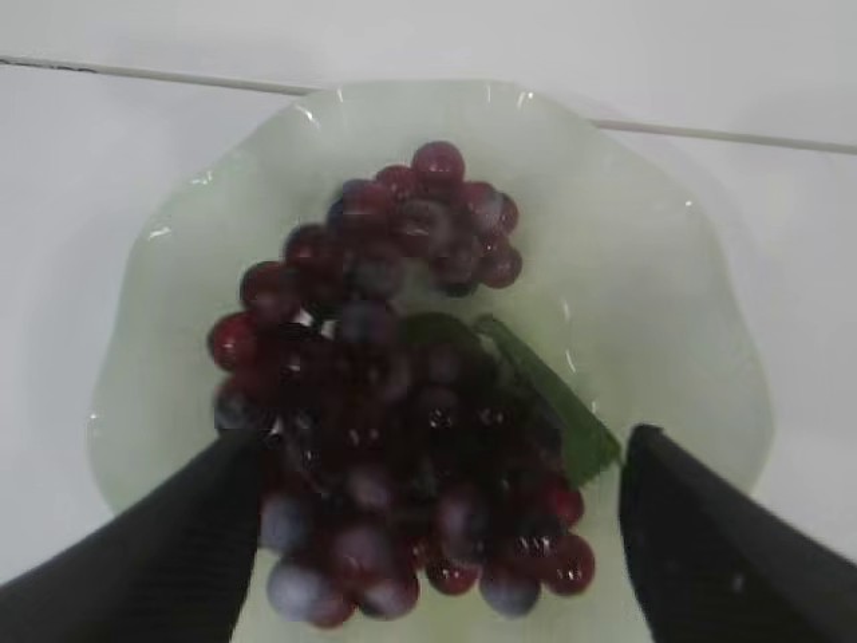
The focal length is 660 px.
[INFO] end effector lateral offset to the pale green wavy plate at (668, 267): 9.9 cm to the right
